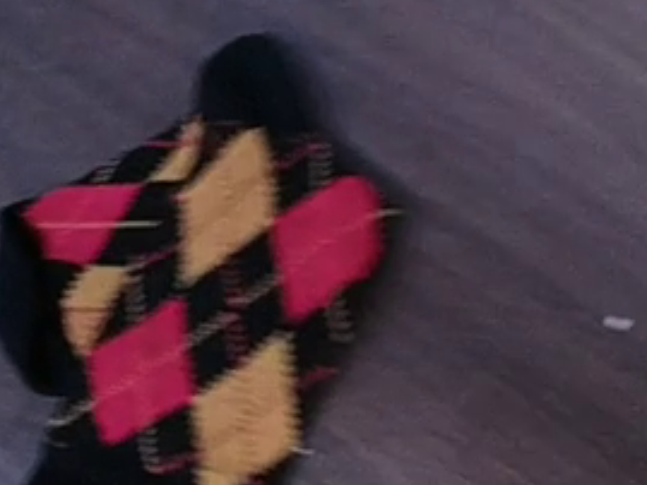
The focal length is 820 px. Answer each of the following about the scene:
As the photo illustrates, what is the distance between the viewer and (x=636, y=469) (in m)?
0.242

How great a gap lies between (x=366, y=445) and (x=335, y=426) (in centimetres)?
1.2

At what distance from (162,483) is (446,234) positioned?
12.6 cm

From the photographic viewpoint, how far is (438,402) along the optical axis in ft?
0.842

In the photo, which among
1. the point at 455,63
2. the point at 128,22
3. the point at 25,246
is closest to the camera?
the point at 25,246

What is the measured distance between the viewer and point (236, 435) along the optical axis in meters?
0.252

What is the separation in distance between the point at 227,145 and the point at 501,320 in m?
0.110

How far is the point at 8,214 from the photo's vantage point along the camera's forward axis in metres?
0.283

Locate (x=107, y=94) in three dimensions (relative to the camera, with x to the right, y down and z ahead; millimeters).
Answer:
(-85, -59, 312)

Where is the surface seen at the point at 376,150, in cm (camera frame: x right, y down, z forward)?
(1.9, -3.3, 29.2)

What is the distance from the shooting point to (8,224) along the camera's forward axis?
11.08 inches

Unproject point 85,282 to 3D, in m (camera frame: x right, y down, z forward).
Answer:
(-0.083, 0.014, 0.275)

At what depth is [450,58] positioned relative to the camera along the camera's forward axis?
0.304 metres

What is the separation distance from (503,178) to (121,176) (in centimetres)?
13.8

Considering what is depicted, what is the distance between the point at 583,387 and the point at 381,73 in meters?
0.137

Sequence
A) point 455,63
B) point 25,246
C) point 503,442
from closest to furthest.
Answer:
point 503,442 < point 25,246 < point 455,63

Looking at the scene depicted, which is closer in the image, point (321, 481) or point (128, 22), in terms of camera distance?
point (321, 481)

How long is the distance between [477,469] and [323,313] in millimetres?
70

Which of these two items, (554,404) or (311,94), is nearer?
(554,404)

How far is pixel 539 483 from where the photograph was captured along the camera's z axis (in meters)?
0.244

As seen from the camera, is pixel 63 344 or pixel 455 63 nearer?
pixel 63 344

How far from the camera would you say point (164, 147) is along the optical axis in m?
0.296

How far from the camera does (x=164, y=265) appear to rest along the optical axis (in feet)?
0.890
